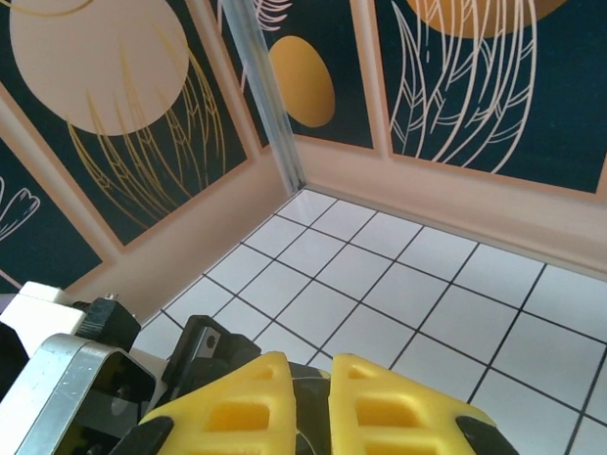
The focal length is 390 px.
nearer the camera? pixel <47, 307> or pixel <50, 61> -> pixel <47, 307>
Quick sanity check: pixel <274, 248> more than 1600 mm out from the camera? Write 1 for yes and 0 for no. -> 0
Give the depth of pixel <246, 394> relative to the camera. Use millimeters. Just the number. -> 71
How far do you reckon pixel <50, 61> is from pixel <181, 121> (millimeters)? Just the number. -> 216
